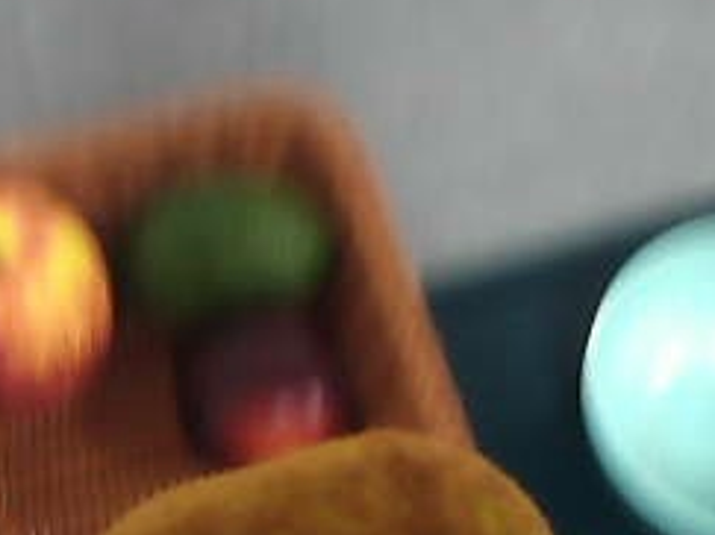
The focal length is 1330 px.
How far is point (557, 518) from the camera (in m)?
0.50
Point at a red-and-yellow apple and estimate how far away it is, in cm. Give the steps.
Location: (1, 274)
Edge pixels: (2, 177), (2, 404)
Apparent size = 404 − 177 = 227 px
True size ≈ 7.9 cm
Depth = focal length × true size / apparent size = 1330 × 7.9 / 227 = 46.3 cm
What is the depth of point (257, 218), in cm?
46.7
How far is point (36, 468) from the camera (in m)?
0.49
